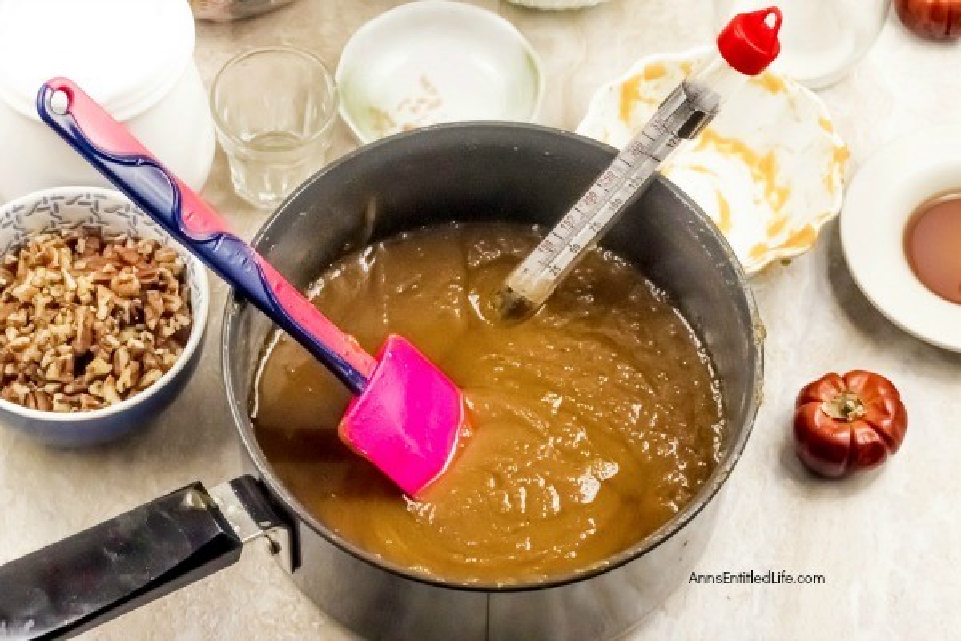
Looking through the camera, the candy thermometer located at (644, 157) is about 884 millimetres away.
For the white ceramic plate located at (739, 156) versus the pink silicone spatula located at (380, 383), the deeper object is the white ceramic plate.
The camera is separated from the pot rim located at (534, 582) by 813 millimetres.
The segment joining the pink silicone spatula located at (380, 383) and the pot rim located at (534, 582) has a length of 107 millimetres.
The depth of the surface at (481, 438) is 895 millimetres.
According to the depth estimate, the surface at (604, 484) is 882 millimetres from the camera.
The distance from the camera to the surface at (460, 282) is 944 millimetres.
